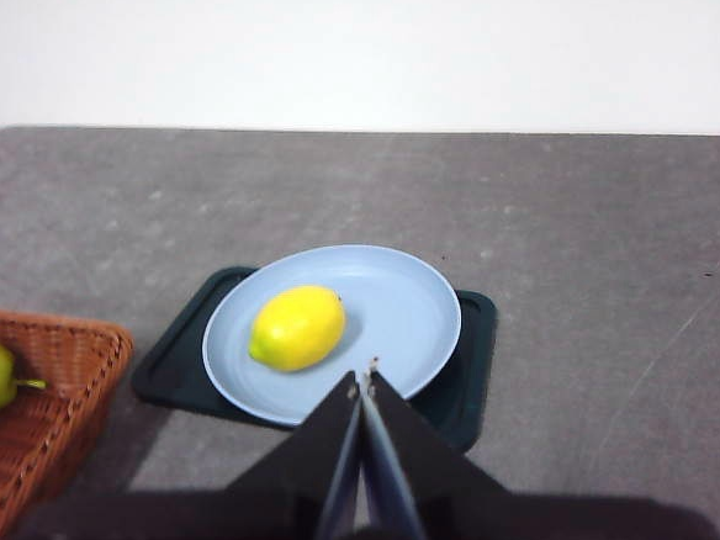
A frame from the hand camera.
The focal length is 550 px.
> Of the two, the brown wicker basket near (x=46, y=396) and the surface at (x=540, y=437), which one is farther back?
The brown wicker basket near (x=46, y=396)
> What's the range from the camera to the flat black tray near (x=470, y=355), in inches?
17 inches
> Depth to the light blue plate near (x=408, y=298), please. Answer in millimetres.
464 millimetres
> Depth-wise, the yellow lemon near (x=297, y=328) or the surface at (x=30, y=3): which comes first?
The yellow lemon near (x=297, y=328)
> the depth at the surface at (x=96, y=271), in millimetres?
578 millimetres
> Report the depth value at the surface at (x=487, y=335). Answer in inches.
17 inches
